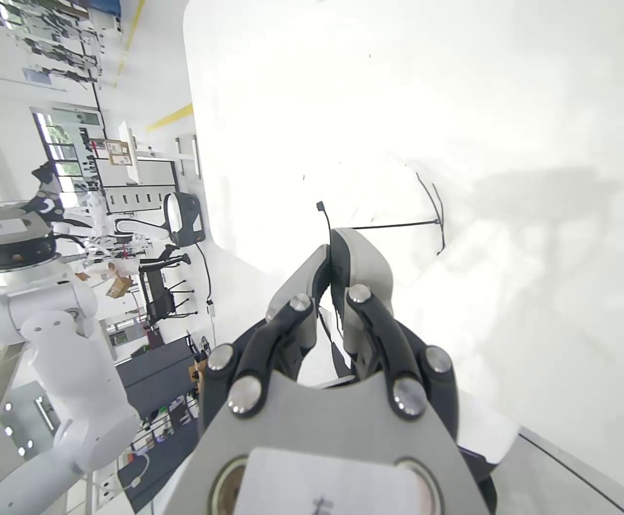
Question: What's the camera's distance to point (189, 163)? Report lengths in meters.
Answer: 2.657 m

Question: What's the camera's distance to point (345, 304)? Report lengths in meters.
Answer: 0.088 m

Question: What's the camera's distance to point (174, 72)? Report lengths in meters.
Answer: 2.450 m

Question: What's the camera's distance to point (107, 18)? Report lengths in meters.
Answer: 3.316 m

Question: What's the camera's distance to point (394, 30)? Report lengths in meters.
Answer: 0.204 m

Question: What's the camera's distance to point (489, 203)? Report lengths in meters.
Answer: 0.180 m

